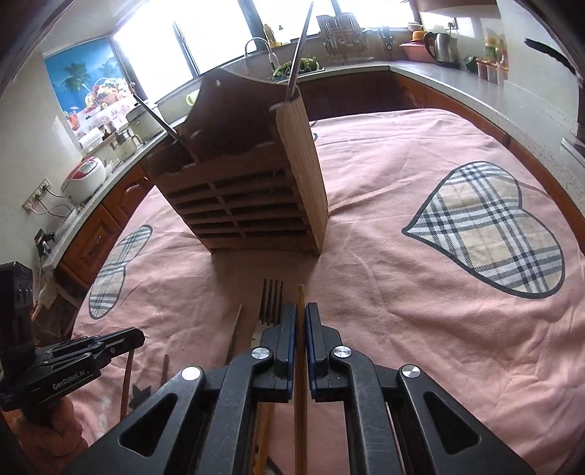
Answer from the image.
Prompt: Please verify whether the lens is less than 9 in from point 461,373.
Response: Yes

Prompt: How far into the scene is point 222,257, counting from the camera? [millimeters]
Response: Approximately 247 mm.

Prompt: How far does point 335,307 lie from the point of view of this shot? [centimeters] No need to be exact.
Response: 17 cm from the camera.

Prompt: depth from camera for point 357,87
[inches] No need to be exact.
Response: 36 in.

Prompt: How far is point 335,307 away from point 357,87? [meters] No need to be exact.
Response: Just about 1.20 m.

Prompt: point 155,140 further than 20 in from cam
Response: Yes

